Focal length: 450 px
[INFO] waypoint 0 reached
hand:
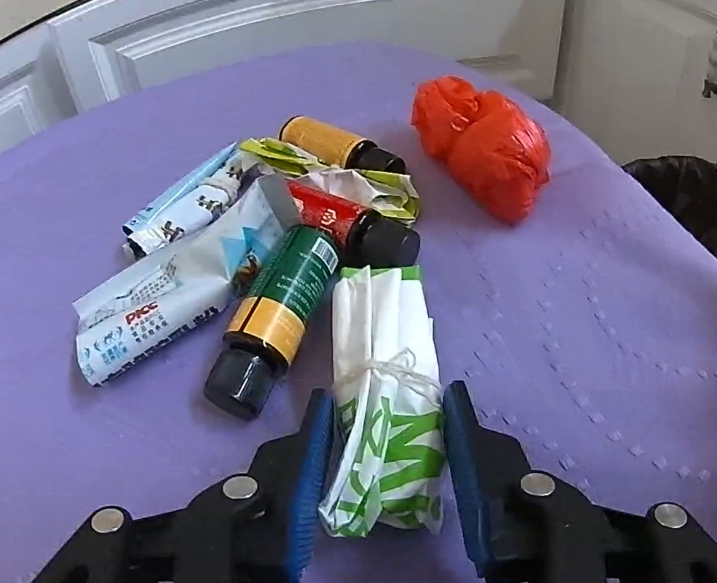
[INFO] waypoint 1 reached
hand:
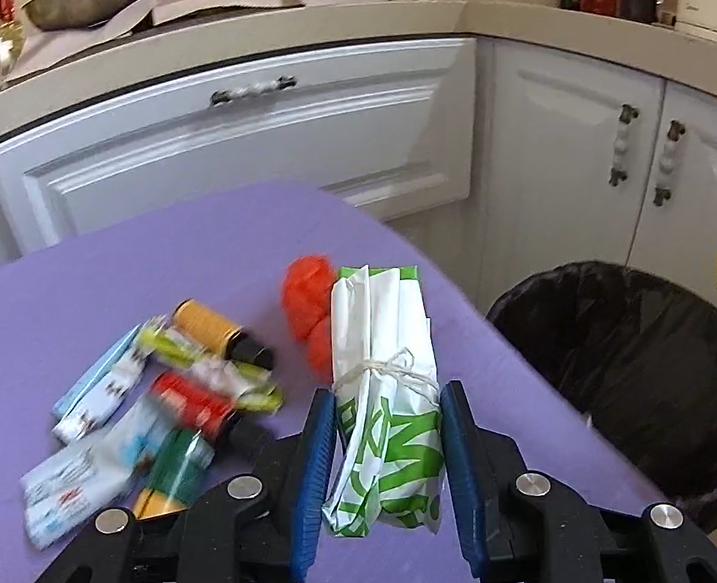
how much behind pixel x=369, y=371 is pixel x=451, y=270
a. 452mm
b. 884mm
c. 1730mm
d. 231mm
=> b
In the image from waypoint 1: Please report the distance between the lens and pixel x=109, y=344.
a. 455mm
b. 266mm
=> b
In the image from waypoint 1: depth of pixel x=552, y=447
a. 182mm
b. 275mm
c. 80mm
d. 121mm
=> a
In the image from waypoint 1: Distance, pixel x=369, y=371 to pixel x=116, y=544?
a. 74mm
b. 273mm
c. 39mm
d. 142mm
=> a
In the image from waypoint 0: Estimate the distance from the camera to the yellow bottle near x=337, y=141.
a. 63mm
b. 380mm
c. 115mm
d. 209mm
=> d
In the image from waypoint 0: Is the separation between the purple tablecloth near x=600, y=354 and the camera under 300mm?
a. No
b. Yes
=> b
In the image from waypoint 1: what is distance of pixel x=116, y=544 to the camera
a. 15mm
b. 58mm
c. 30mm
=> b
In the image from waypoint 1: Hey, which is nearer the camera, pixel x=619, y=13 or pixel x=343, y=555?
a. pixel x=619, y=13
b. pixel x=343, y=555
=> b
